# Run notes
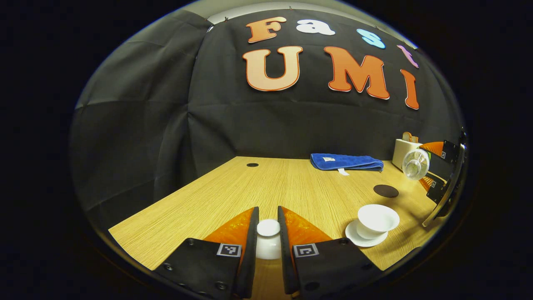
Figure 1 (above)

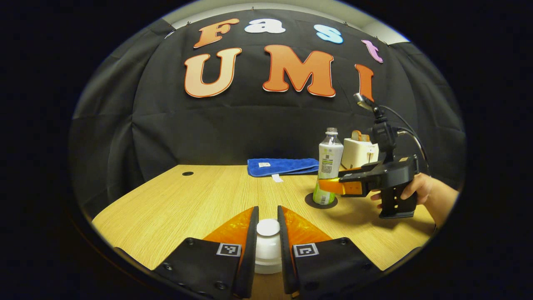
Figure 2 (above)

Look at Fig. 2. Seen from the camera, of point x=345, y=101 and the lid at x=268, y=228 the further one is point x=345, y=101.
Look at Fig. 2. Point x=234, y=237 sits 8.5 centimeters from the camera.
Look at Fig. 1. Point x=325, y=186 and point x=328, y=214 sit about 16.0 centimeters from each other.
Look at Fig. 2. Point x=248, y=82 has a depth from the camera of 53.9 centimeters.
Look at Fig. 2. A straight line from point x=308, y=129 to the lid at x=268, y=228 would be 58.2 centimeters long.
